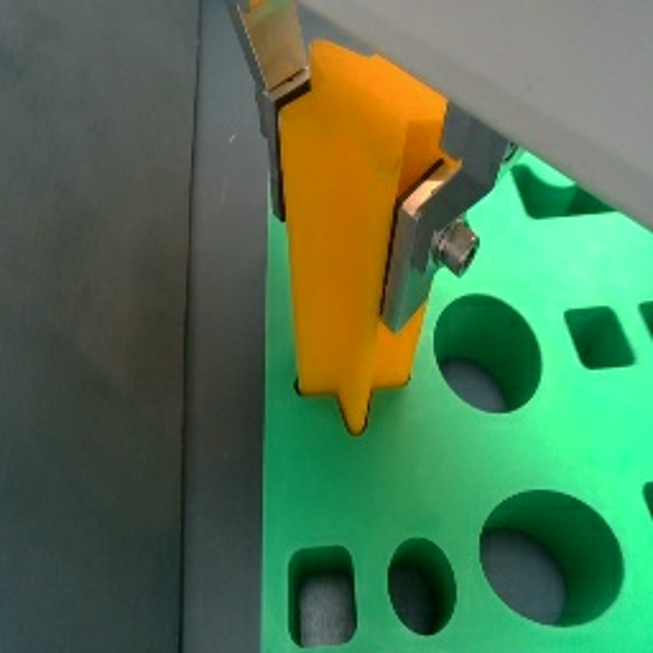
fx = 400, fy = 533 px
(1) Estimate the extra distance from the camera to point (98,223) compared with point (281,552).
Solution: 8.2 centimeters
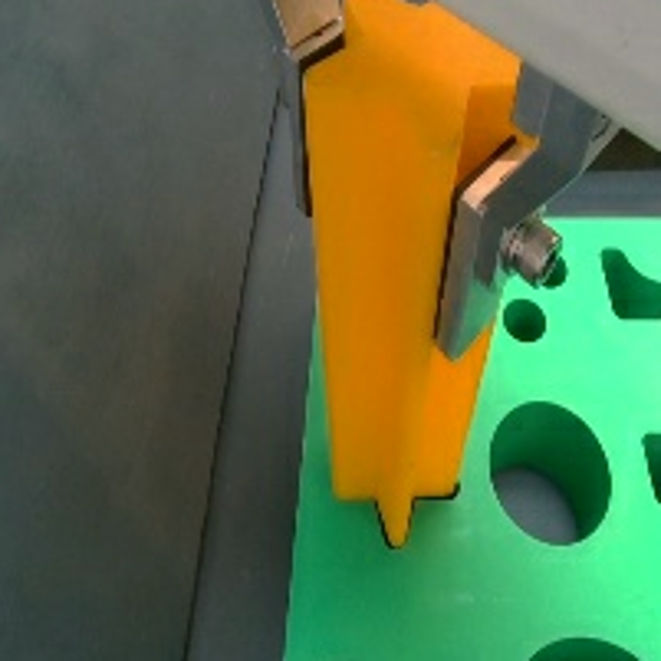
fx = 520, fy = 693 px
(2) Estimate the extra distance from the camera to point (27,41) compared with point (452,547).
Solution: 8.2 centimeters
